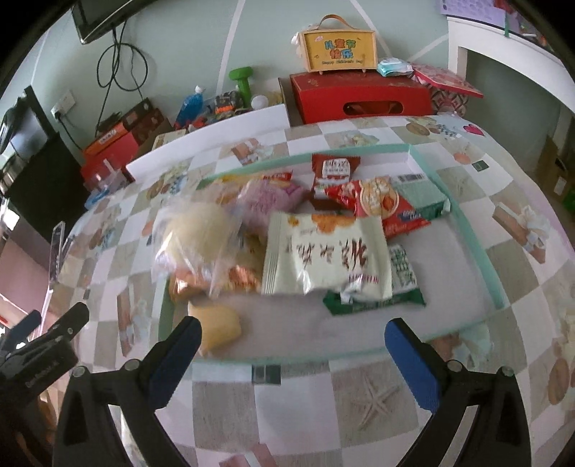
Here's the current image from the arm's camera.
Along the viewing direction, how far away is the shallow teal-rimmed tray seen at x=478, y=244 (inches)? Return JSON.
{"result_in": 5.8}
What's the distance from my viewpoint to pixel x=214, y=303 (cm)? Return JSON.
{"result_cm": 20.0}
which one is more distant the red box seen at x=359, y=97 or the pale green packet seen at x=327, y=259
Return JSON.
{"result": "red box"}
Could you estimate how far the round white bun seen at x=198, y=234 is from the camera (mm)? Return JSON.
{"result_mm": 142}
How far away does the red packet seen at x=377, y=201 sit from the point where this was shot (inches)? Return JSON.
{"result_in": 6.5}
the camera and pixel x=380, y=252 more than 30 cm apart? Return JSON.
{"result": false}
